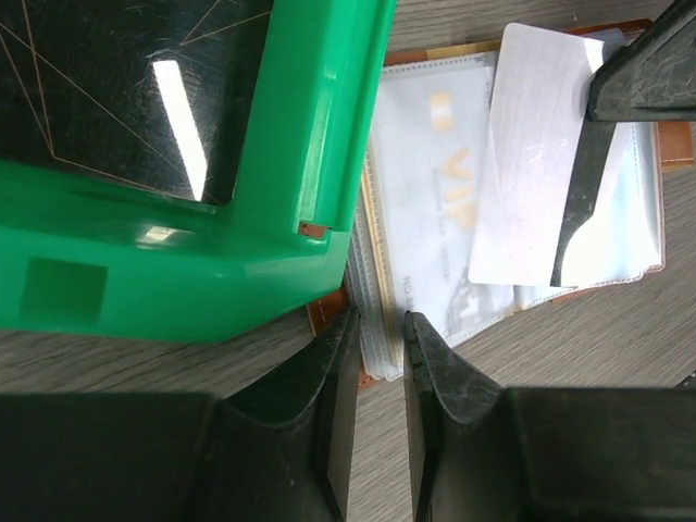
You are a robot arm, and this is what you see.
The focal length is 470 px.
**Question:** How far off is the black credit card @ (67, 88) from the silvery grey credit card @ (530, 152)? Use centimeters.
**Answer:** 13.1

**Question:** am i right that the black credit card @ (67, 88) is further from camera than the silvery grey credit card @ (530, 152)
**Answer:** No

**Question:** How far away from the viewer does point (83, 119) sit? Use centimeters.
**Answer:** 9.7

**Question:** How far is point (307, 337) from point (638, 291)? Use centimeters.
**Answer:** 18.6

